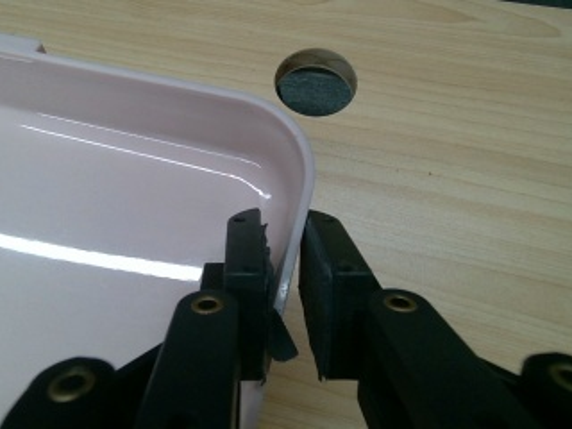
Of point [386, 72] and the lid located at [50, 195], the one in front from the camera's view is the lid located at [50, 195].
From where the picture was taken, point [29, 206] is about 15.3 centimeters away.
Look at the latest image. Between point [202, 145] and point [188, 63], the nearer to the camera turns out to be point [202, 145].
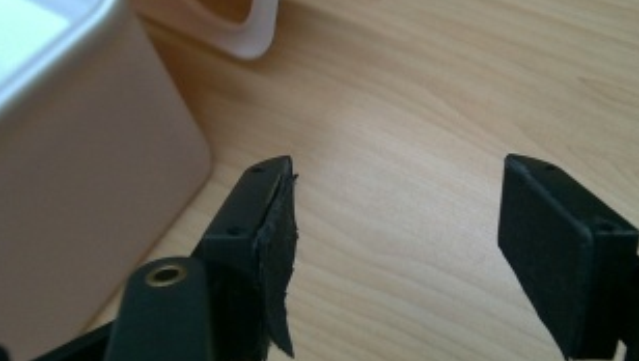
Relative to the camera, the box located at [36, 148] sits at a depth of 16.7 centimeters.
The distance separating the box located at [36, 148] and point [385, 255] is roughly 16.5 centimeters.
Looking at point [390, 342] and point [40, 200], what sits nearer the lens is point [40, 200].
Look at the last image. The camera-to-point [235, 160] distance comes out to 28.4 centimeters.
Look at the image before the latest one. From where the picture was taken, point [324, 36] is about 25.3 centimeters away.
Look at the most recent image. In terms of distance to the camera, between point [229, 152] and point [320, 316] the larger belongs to point [229, 152].
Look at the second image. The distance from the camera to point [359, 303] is 23.6 centimeters.
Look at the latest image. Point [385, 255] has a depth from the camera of 24.6 centimeters.
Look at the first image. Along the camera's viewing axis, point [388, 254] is 20.8 centimeters out.
